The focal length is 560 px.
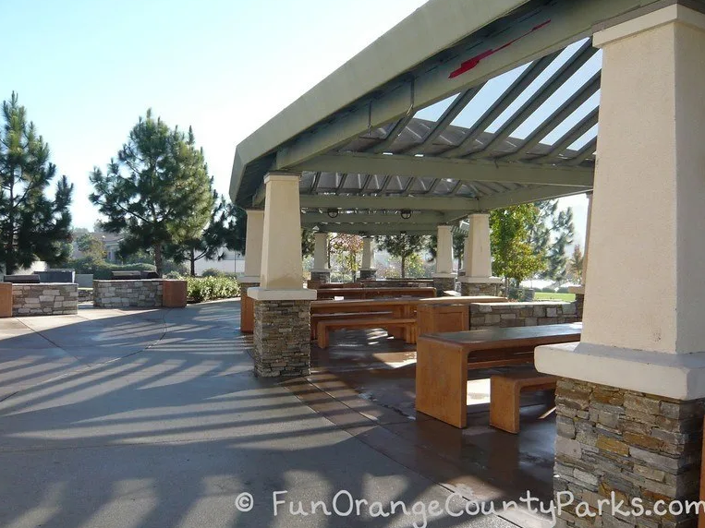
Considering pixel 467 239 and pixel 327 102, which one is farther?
pixel 467 239

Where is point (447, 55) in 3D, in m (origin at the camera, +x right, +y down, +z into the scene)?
(0.81, -1.78, 4.76)

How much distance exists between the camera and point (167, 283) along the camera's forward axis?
61.8 feet

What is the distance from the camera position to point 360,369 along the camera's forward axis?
27.8 ft

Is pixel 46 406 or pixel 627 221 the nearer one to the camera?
pixel 627 221

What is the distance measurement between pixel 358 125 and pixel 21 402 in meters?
4.93

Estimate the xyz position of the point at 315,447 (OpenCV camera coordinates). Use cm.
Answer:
(-33, 163, 494)

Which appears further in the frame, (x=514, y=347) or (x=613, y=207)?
(x=514, y=347)

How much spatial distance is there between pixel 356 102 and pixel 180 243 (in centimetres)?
2004

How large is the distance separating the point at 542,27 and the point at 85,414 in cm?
563

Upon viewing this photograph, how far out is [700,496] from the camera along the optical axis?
268cm

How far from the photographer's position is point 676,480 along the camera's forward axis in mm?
2691

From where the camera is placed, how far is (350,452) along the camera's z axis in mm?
4800

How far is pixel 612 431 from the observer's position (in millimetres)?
2993

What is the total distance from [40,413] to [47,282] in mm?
14030

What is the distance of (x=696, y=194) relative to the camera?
2971 mm

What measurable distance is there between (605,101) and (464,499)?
2737mm

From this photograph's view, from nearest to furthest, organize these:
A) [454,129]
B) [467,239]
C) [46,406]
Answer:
[46,406]
[454,129]
[467,239]

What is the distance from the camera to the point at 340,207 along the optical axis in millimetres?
13271

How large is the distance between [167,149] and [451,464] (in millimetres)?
22616

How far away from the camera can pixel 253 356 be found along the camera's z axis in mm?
9311

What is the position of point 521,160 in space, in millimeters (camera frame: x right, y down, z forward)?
(2729, -1678, 8996)

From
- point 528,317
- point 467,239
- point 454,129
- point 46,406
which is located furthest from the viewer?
point 467,239
